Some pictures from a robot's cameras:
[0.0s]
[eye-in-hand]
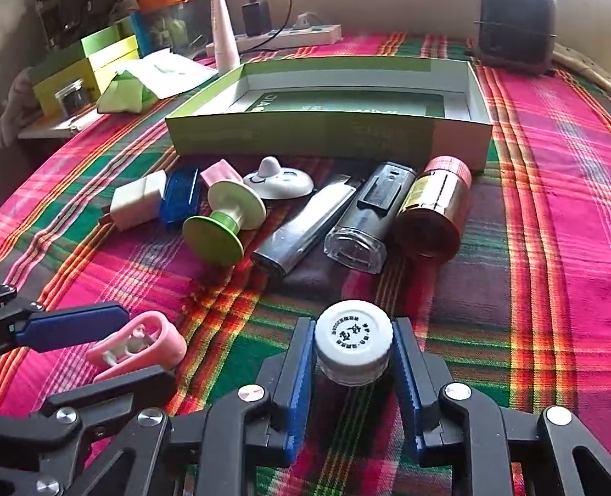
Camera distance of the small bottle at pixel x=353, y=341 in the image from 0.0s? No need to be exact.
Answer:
107 millimetres.
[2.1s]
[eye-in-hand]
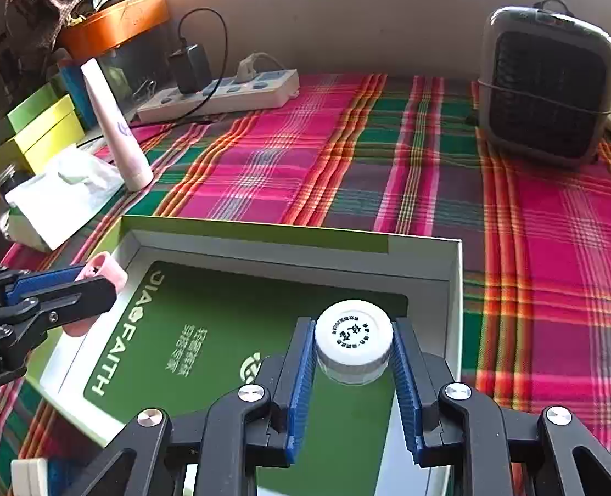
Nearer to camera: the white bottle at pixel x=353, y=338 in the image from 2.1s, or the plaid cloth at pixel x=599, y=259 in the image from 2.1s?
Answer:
The white bottle.
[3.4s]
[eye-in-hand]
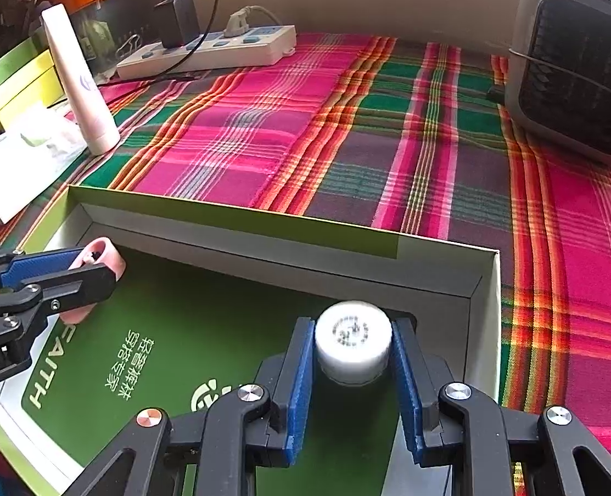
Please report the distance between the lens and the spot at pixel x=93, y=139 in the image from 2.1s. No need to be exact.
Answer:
502 millimetres.
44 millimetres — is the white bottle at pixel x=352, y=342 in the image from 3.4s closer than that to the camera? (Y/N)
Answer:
N.
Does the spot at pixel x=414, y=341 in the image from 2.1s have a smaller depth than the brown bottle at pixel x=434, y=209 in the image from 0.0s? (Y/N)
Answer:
Y.
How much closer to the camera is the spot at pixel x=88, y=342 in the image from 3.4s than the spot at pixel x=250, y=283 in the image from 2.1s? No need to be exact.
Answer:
64 millimetres.
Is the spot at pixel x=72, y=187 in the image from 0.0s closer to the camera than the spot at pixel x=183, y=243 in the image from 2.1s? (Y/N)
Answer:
N.
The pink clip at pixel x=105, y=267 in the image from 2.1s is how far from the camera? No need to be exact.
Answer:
154 millimetres.
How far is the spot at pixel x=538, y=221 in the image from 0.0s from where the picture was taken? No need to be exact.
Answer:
157 millimetres.
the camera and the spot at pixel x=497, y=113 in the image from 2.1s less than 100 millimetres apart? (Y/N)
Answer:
N.
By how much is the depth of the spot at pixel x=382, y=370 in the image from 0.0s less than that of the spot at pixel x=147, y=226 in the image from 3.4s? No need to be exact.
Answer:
65 millimetres.
